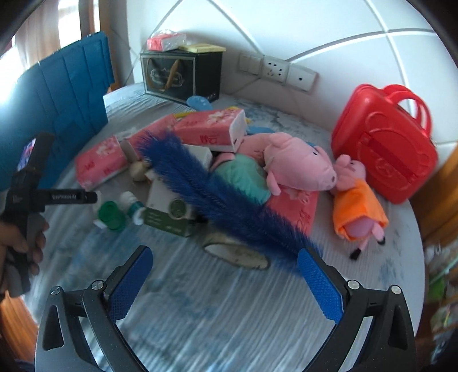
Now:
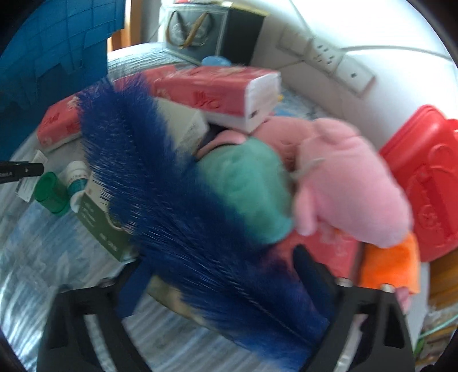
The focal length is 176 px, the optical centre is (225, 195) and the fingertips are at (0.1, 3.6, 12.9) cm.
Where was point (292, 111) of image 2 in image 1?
[260, 122]
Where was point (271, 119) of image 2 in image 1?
[245, 139]
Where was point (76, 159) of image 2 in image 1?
[124, 191]
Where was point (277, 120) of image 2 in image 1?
[249, 139]
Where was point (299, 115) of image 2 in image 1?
[265, 124]
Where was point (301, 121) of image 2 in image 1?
[264, 135]
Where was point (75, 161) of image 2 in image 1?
[126, 192]
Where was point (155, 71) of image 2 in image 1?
[161, 121]
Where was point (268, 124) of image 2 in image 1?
[244, 143]
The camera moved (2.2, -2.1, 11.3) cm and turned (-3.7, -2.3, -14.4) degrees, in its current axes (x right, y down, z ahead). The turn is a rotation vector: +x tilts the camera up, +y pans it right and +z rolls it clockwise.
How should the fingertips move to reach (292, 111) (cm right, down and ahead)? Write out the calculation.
In image 1: (260, 122)
Lens distortion: too large to triangulate
Estimated depth ≈ 27.8 cm
Right of the camera ≈ 12.2 cm
Down from the camera ≈ -15.3 cm
From the fingertips = (right, down, depth) - fingertips = (12.2, -15.3, 27.8) - (0.1, 3.6, 12.9) = (12.1, -18.9, 14.9) cm
If I closed now, would that point be between the fingertips? no
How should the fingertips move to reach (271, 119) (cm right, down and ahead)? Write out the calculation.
In image 1: (245, 139)
Lens distortion: too large to triangulate
Estimated depth ≈ 13.8 cm
Right of the camera ≈ 3.9 cm
Down from the camera ≈ -6.6 cm
From the fingertips = (right, down, depth) - fingertips = (3.9, -6.6, 13.8) - (0.1, 3.6, 12.9) = (3.8, -10.2, 0.9) cm
If I closed now, would that point be between the fingertips? no
